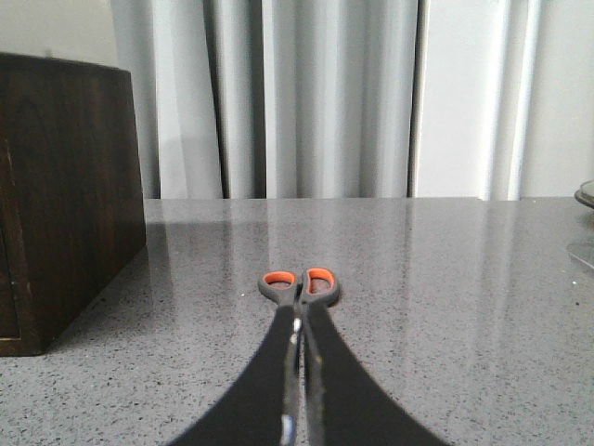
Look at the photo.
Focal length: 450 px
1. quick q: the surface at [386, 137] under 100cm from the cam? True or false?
True
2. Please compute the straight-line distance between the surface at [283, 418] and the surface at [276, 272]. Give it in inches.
Around 15.3in.
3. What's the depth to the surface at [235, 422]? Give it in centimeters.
It's roughly 6.7cm from the lens.
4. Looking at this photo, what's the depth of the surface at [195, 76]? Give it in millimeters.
The camera is 739mm from the surface at [195, 76].
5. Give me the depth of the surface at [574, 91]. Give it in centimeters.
It's about 75.7cm away.
